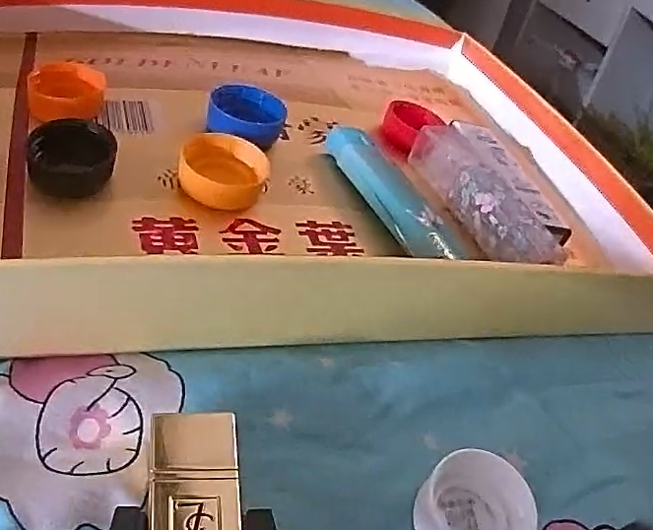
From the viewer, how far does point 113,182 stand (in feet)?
0.641

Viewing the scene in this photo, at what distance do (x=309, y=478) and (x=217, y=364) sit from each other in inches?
1.51

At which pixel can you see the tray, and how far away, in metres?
(210,310), 0.145 metres

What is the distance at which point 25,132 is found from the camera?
0.656 feet

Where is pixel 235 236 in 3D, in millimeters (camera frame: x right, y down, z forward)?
(-29, -9, 194)

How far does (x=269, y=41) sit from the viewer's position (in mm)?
338

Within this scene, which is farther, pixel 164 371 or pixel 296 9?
pixel 296 9

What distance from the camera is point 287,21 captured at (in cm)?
33.3

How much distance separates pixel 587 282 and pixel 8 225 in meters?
0.187

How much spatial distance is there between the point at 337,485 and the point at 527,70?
5.850ft

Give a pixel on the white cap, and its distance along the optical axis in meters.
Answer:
[473,512], 0.138 meters

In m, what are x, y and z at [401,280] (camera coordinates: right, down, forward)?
(0.020, 0.004, 0.159)

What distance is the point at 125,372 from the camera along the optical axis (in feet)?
0.465

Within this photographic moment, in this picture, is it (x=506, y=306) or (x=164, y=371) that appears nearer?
(x=164, y=371)

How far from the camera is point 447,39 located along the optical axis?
37.5 centimetres

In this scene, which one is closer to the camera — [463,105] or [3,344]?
[3,344]

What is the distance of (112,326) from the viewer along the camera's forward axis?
0.138m

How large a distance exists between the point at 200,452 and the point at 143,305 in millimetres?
40

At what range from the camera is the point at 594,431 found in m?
0.182
